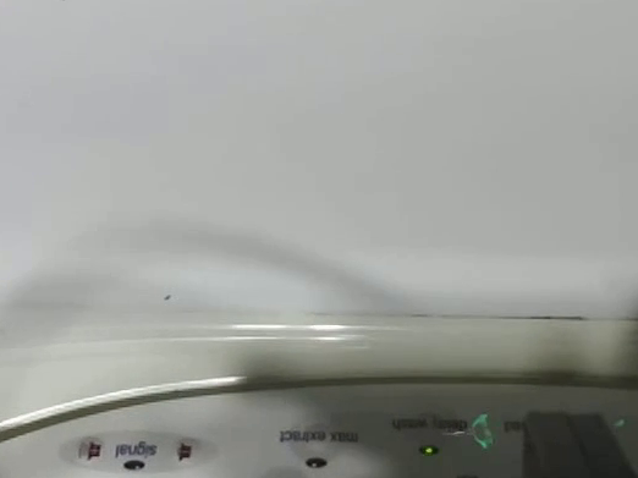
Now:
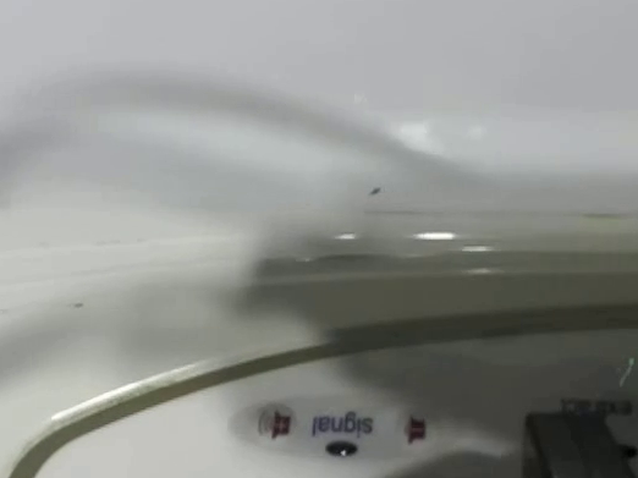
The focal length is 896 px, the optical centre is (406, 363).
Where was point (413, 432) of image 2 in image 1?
[183, 453]
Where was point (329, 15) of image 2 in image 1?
[129, 187]
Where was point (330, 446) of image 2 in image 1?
[127, 464]
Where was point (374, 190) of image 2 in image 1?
[166, 294]
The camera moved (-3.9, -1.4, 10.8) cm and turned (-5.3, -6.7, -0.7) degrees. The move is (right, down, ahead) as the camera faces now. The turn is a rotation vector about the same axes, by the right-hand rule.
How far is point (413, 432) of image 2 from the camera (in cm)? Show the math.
Same point in image 1: (183, 453)
Lens distortion: small
Without the rotation = (183, 453) rotated by (5.3, 6.7, 0.7) degrees = (292, 367)
Shift in x = 292 - 413 = -121 px
Pixels from centre = 292 - 406 = -114 px
Depth = (focal length × move right - pixels from centre × move ahead) / shift = (896 × (-3.9) - (-114) × 10.8) / (-121) = (-3494.4 - (-1231.2)) / (-121) = -2263.2 / (-121) = 18.7 cm
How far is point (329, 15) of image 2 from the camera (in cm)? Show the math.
Same point in image 1: (129, 187)
Lens distortion: small
Without the rotation = (129, 187) rotated by (5.3, 6.7, 0.7) degrees = (238, 103)
Shift in x = 238 - 329 = -91 px
Pixels from centre = 238 - 406 = -168 px
Depth = (focal length × move right - pixels from centre × move ahead) / shift = (896 × (-3.9) - (-168) × 10.8) / (-91) = (-3494.4 - (-1814.4)) / (-91) = -1680 / (-91) = 18.5 cm
